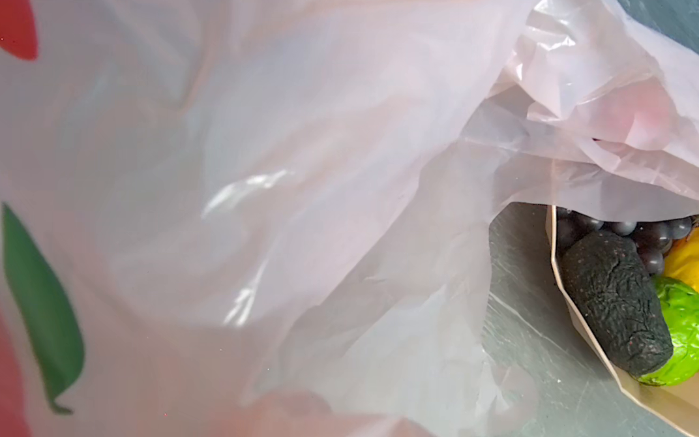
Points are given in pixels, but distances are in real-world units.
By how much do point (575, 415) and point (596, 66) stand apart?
0.234 m

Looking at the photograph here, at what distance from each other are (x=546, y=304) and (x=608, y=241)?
0.071 meters

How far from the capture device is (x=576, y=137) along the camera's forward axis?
186 mm

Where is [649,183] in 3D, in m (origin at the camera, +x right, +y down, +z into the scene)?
(0.138, -0.016, 0.181)

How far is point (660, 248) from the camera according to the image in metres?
0.271

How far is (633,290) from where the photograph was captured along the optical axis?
23.6cm

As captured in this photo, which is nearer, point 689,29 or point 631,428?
point 631,428

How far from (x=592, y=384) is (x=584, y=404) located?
17mm

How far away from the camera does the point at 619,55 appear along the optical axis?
0.519 ft

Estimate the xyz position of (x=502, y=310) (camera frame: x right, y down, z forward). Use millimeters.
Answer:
(108, 61, 289)

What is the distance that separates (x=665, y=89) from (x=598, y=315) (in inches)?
5.42

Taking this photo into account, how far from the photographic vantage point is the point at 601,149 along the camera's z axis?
183 millimetres

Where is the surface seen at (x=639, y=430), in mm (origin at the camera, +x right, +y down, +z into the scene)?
(229, 157, 296)

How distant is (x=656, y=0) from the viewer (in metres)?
0.509

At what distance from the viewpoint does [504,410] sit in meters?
0.266

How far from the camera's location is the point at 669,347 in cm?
22.6

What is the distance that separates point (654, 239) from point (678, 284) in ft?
0.122

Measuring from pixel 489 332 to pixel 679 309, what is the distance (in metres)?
0.128

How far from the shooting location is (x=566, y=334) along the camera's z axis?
0.301 metres
